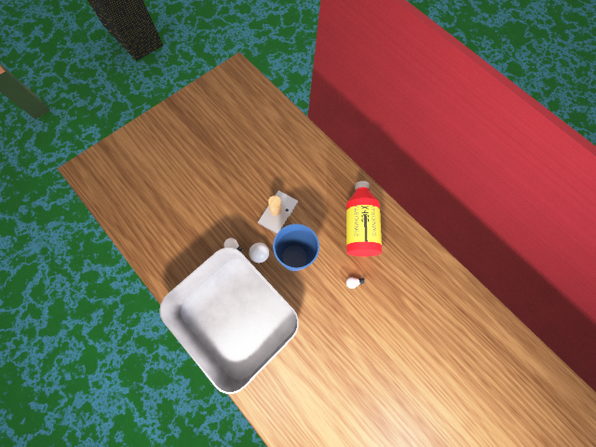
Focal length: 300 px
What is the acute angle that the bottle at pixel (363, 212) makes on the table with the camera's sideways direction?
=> 88 degrees
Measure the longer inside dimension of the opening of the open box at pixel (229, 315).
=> 187mm
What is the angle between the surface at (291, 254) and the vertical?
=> 90 degrees
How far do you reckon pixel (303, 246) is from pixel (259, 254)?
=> 90mm
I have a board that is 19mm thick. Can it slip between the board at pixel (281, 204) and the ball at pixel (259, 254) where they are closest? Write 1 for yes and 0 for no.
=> 1
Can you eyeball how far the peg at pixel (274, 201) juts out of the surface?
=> 49mm
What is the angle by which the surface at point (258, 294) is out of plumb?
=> 90 degrees
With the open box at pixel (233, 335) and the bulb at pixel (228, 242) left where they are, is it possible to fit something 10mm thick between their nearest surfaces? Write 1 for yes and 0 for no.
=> 0
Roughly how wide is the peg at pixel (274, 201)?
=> 24mm
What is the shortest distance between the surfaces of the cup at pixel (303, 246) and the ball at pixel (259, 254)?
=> 20mm
